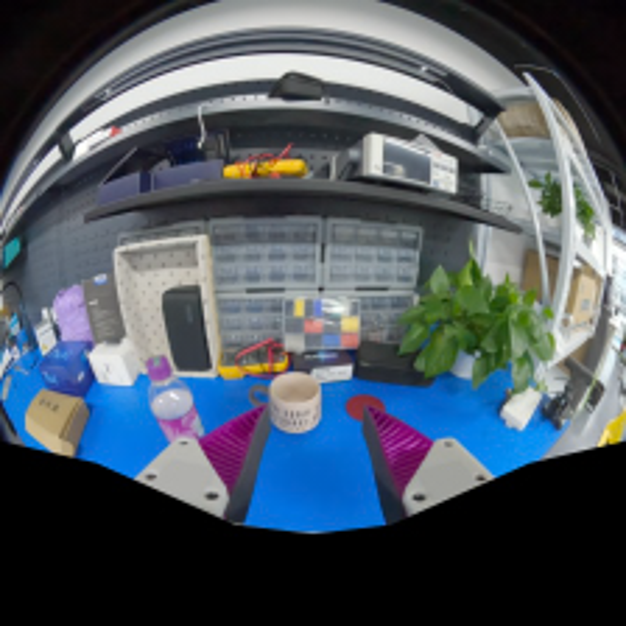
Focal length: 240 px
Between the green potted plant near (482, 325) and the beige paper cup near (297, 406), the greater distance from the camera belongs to the green potted plant.
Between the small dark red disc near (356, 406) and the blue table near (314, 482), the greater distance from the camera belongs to the small dark red disc.
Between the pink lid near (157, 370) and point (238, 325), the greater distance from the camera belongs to point (238, 325).
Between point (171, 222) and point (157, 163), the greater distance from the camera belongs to point (171, 222).
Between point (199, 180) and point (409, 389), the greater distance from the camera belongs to point (409, 389).
